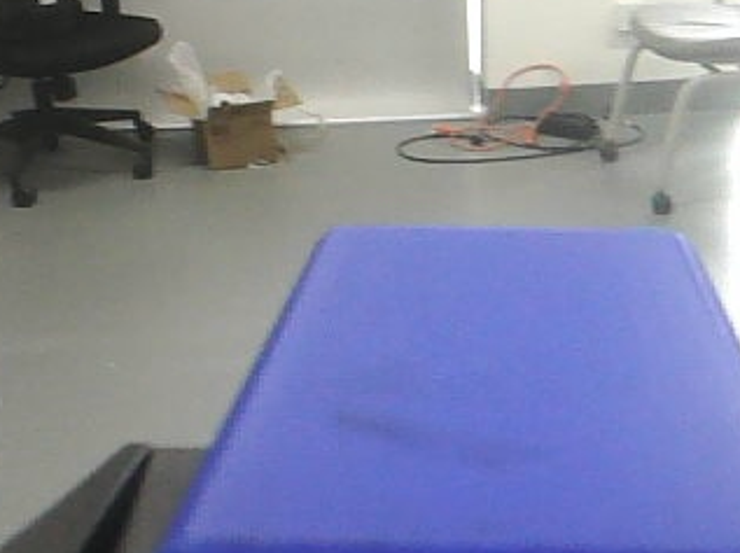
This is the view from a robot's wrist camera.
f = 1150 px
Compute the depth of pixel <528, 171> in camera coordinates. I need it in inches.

123.7 inches

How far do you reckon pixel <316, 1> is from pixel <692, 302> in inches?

134.9 inches

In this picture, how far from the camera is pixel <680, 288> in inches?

4.1 inches

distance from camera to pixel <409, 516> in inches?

2.9 inches

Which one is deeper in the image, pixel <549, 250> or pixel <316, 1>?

Pixel <316, 1>

